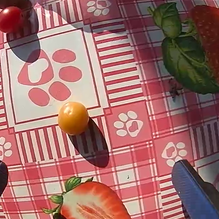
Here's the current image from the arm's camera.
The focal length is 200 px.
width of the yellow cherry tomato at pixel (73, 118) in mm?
I'd say 20mm.
